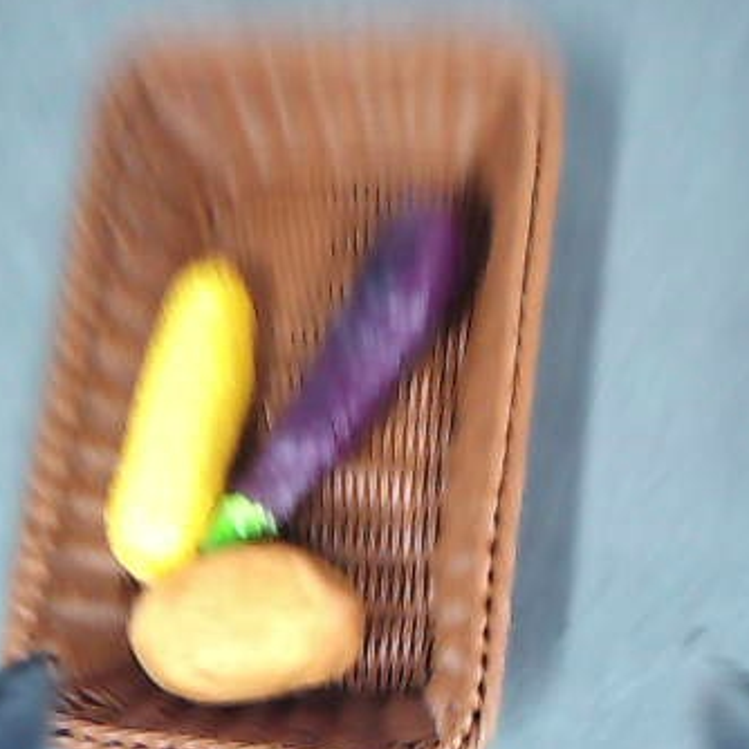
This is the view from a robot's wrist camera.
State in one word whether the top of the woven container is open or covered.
Open
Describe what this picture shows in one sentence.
A brown woven basket on a blue-grey surface holds a long yellow item, a purple eggplant with a green end, and a tan, potato-like item.
Looking at the image, how far left or right of the fingertips is the basket at pixel 315,153 (mm)? Tell me briefly.
Looks like 35 mm to the left.
Robot, how far forward along the gripper's axis is the basket at pixel 315,153 from your fingertips (mm)? Tell me briefly.
Looks like 359 mm.
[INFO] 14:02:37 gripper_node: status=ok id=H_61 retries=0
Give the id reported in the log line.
H_61
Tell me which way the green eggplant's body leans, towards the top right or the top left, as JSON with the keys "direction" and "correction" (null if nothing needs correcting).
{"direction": "top right", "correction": "The eggplant's body is purple, not green; only its stem end is green."}
